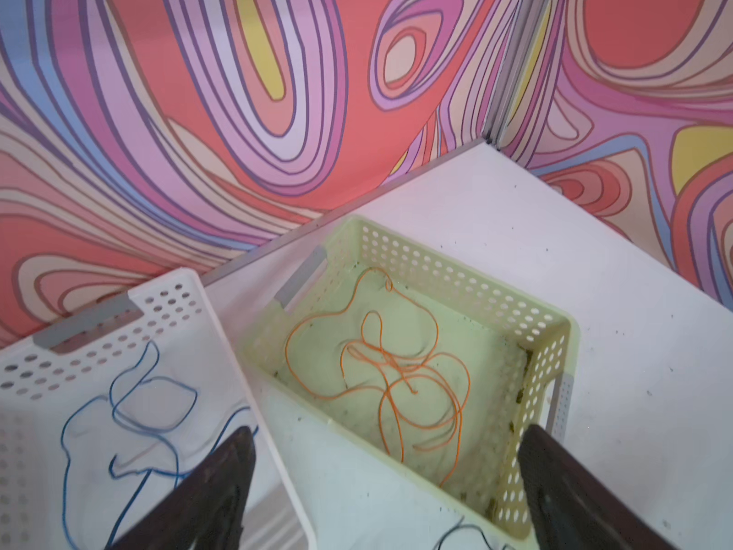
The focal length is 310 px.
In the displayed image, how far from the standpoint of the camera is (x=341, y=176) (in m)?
0.519

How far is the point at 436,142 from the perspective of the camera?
0.604 meters

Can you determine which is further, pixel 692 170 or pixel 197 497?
pixel 692 170

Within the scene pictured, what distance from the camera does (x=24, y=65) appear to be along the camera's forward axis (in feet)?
0.865

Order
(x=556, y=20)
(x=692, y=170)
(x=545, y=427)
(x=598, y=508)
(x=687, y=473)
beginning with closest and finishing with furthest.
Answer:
(x=598, y=508)
(x=545, y=427)
(x=687, y=473)
(x=692, y=170)
(x=556, y=20)

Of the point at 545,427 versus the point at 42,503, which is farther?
the point at 42,503

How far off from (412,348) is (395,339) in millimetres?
24

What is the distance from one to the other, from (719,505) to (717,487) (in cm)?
1.5

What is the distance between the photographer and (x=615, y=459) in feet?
1.035

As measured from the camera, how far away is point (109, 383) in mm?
366

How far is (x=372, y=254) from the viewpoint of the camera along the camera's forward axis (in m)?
0.428

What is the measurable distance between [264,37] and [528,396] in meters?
0.469

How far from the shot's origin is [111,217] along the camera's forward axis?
366 millimetres

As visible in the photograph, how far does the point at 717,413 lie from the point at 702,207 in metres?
0.283

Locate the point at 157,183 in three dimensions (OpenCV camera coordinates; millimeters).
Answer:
(-239, -99, 371)

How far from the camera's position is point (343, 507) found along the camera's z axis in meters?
0.301

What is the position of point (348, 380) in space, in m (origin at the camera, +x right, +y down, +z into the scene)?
(-0.019, 0.115, 0.364)
